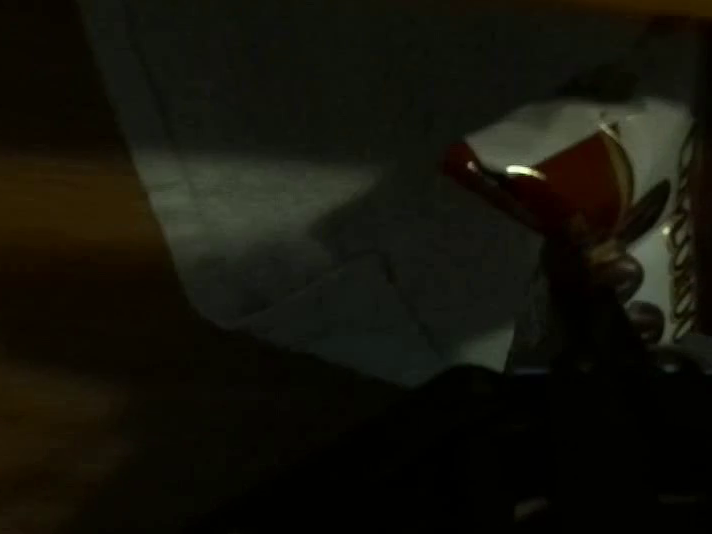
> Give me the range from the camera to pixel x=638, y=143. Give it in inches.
5.6 inches
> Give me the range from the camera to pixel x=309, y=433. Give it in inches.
13.3 inches
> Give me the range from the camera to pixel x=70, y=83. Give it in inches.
9.6 inches
